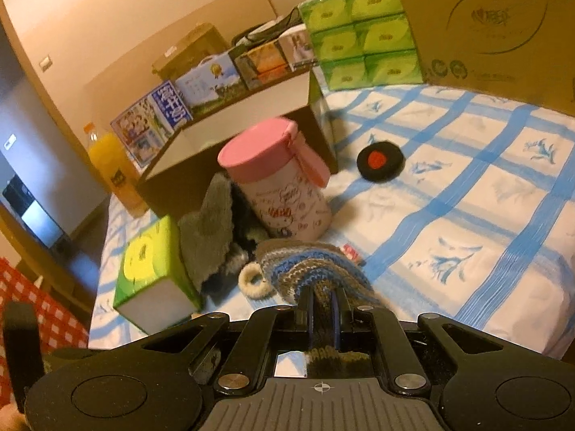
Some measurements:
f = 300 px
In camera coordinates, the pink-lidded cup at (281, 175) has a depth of 31 cm.
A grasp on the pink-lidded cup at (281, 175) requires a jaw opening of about 9 cm.
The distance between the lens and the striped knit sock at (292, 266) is 14 cm.
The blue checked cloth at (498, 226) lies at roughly 27 cm from the camera.
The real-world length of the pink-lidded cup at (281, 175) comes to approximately 16 cm.
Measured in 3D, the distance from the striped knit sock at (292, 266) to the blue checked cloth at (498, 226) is 24 cm.
